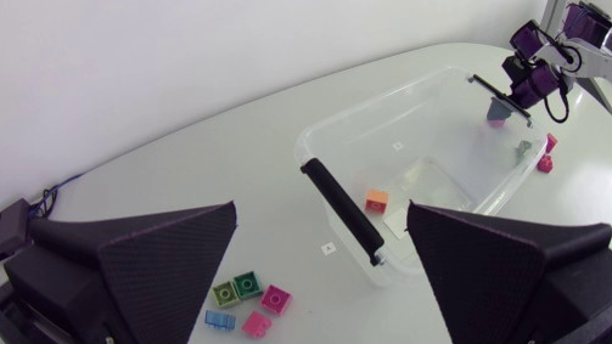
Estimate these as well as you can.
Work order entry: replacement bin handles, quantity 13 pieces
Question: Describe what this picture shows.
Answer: A gripper's dark fingers reach over a pale table with a clear plastic bin and several colourful toy bricks, while part of another robot arm is visible at the top right.

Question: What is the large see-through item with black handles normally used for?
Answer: Storing or carrying things

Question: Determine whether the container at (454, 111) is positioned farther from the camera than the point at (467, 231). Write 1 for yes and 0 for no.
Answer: 1

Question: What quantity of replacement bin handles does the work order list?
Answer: The work order lists 13 pieces.

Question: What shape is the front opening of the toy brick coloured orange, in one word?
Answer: Square

